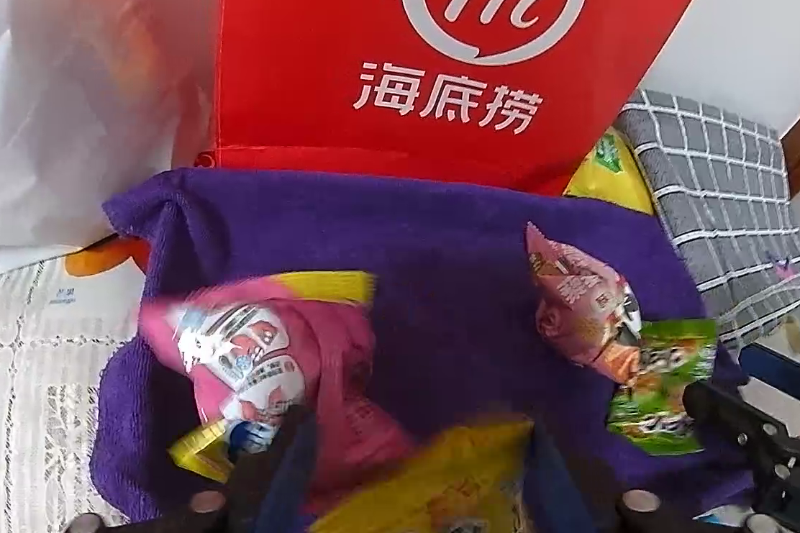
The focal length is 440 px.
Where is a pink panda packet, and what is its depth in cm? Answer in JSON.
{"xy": [575, 299], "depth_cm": 20.8}
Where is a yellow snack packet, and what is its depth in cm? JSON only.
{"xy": [453, 515], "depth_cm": 11.7}
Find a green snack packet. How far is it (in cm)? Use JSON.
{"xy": [662, 393], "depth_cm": 21.0}
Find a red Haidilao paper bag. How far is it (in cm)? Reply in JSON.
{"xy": [446, 4], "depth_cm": 15.4}
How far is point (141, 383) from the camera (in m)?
0.13
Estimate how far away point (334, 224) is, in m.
0.23
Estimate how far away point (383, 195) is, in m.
0.23
